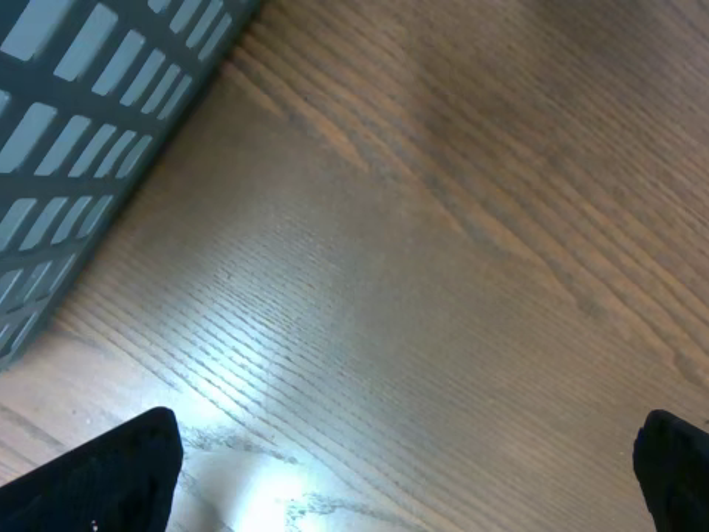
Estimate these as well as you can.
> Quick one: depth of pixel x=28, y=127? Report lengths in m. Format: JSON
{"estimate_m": 0.160}
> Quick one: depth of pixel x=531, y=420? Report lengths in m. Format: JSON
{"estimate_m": 0.311}
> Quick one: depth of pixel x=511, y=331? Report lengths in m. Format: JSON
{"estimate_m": 0.306}
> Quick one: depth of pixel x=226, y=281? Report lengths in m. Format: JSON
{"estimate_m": 0.307}
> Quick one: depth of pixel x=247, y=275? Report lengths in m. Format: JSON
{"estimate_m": 0.307}
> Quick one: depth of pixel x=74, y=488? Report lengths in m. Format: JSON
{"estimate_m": 0.072}
